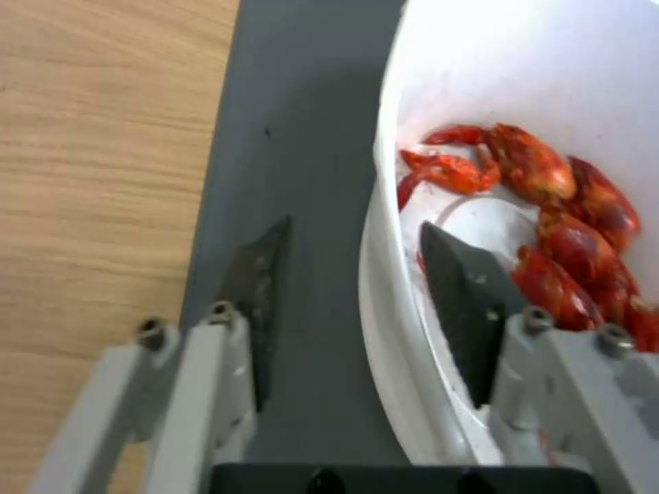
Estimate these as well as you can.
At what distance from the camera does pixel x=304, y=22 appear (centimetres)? Pixel x=304, y=22 has a depth from the camera of 25.7 cm.
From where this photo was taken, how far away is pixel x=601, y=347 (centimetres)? From the viewpoint of this photo, pixel x=601, y=347 is 7.3 cm away.
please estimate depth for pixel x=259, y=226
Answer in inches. Relative to the camera, pixel x=259, y=226 sits at a depth of 7.6 in.
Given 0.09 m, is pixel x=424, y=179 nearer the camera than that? no
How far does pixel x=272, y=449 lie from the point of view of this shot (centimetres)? From the viewpoint of this photo, pixel x=272, y=449 is 15.9 cm away.
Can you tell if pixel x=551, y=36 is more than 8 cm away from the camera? yes
